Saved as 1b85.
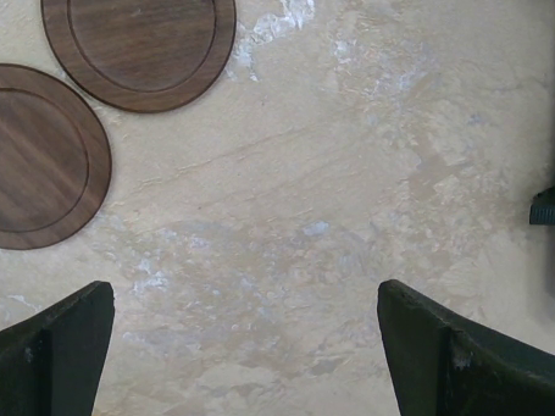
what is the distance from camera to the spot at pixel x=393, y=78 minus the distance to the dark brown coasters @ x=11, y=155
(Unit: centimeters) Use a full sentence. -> Taking the dark brown coasters @ x=11, y=155 as the reference, the spot at pixel x=393, y=78 is farther away by 5.5 centimetres.
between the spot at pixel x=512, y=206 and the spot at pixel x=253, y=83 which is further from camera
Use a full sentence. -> In terms of distance to the camera, between the spot at pixel x=512, y=206 and the spot at pixel x=253, y=83 the larger belongs to the spot at pixel x=512, y=206.
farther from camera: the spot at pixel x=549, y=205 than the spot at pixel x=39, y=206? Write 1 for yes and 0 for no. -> 1
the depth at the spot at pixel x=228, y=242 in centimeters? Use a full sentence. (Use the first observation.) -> The image puts the spot at pixel x=228, y=242 at a depth of 27.5 centimetres.
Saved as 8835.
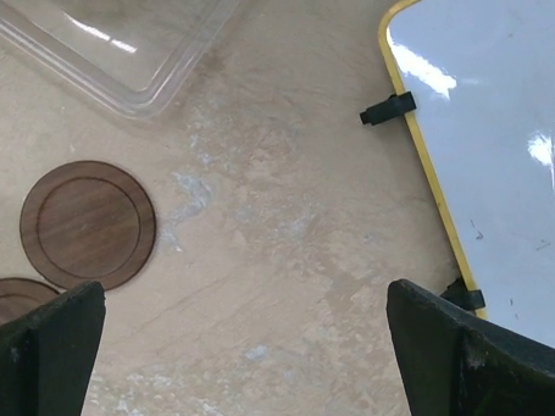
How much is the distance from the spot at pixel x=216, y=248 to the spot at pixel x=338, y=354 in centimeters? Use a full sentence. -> The vector from the spot at pixel x=216, y=248 to the spot at pixel x=338, y=354 has a length of 12.2 centimetres.
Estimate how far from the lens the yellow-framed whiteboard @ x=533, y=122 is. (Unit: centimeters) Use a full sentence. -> Along the camera's viewing axis, the yellow-framed whiteboard @ x=533, y=122 is 31.9 centimetres out.
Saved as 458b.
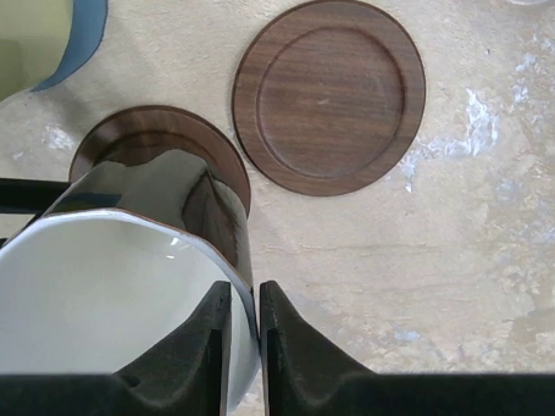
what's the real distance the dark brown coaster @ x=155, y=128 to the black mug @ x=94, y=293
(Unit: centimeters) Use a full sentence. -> The straight-line distance between the dark brown coaster @ x=155, y=128 and the black mug @ x=94, y=293 is 8.8 centimetres.
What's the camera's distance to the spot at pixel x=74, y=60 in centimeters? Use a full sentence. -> The z-distance from the camera to the spot at pixel x=74, y=60 is 21.4 centimetres.
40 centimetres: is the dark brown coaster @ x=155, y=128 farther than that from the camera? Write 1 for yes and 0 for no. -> 0
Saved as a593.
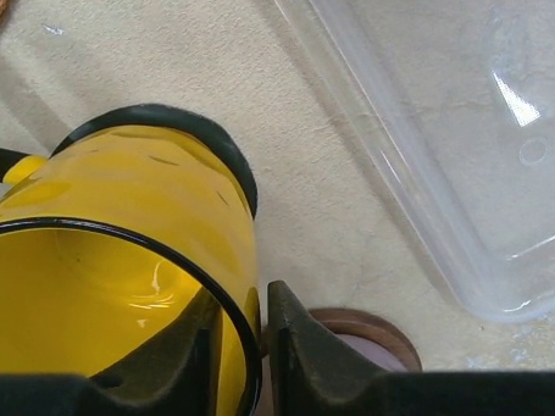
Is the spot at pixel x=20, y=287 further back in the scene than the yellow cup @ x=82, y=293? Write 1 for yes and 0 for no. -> 0
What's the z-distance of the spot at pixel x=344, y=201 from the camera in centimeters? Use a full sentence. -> The z-distance from the camera to the spot at pixel x=344, y=201 is 19.3 centimetres.
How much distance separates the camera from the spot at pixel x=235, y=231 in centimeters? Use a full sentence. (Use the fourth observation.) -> The spot at pixel x=235, y=231 appears at a camera distance of 13.9 centimetres.
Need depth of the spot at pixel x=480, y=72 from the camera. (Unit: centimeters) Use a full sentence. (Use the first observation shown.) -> Measured from the camera, the spot at pixel x=480, y=72 is 29.6 centimetres away.
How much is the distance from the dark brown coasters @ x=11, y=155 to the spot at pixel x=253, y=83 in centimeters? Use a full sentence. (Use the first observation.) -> The dark brown coasters @ x=11, y=155 and the spot at pixel x=253, y=83 sit about 12.6 centimetres from each other.
